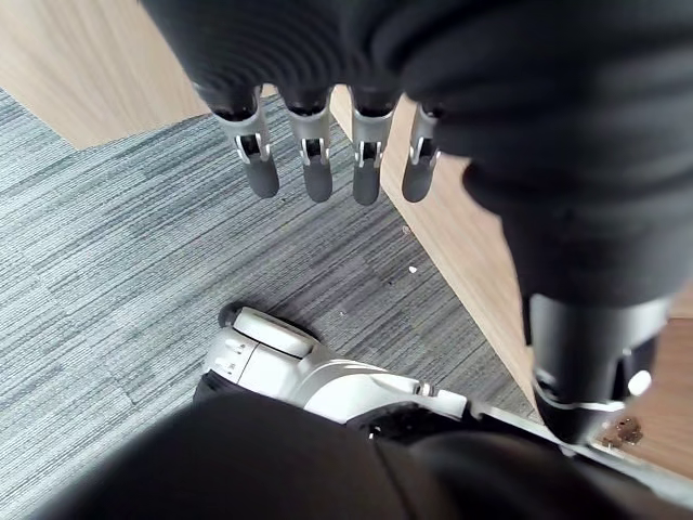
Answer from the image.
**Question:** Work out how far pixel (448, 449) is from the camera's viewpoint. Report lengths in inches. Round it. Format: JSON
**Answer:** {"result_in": 3}

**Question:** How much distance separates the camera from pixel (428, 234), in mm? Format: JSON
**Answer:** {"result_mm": 654}

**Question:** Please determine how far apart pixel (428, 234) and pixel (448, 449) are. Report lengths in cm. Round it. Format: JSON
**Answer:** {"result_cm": 60}

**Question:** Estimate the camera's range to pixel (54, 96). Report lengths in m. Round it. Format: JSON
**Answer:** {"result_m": 0.41}

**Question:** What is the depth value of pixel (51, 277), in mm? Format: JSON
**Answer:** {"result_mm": 541}

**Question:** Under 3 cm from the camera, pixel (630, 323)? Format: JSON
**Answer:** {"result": false}

